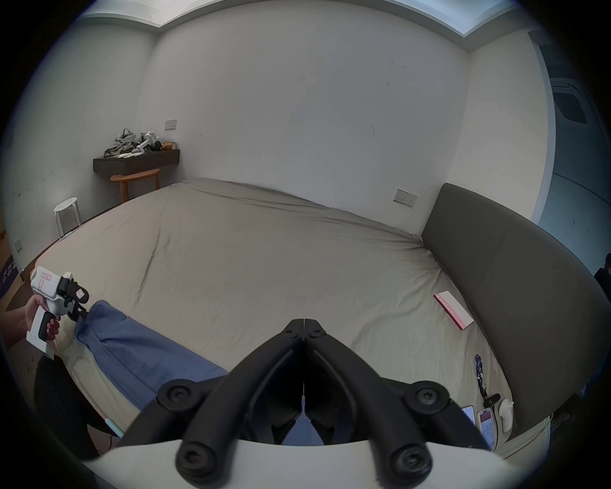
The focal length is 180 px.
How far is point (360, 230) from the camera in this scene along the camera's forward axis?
42.67 inches

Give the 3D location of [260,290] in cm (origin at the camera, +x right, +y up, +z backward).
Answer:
(-13.0, -13.2, -49.9)

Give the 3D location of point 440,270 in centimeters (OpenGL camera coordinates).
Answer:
(81.9, -15.5, -88.8)

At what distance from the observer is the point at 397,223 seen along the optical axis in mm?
1308

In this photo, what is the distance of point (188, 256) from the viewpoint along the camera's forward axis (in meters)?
0.534

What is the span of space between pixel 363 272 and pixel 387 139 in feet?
3.219

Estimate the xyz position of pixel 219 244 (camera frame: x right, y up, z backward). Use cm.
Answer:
(-32.8, 0.1, -63.7)

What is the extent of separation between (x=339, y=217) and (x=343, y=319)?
0.809 m

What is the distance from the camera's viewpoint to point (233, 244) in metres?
0.663

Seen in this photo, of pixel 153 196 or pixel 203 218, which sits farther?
pixel 153 196

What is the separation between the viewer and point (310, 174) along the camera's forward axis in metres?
1.259

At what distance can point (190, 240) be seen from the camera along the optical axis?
0.609m

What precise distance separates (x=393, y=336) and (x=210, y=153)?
5.632 ft

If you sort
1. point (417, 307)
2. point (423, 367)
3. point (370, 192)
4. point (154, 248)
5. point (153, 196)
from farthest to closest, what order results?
point (370, 192) > point (153, 196) > point (417, 307) > point (154, 248) > point (423, 367)

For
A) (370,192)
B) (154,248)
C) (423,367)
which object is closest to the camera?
(423,367)

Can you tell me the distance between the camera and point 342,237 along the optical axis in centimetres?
93.8

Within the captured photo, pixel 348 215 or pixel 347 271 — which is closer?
pixel 347 271

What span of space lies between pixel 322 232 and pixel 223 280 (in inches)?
22.51

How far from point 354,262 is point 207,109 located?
163.5 cm

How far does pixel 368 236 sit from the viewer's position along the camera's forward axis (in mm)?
1032

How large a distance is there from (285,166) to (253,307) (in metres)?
1.102

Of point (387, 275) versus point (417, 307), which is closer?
point (417, 307)

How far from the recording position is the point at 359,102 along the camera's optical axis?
3.141 ft
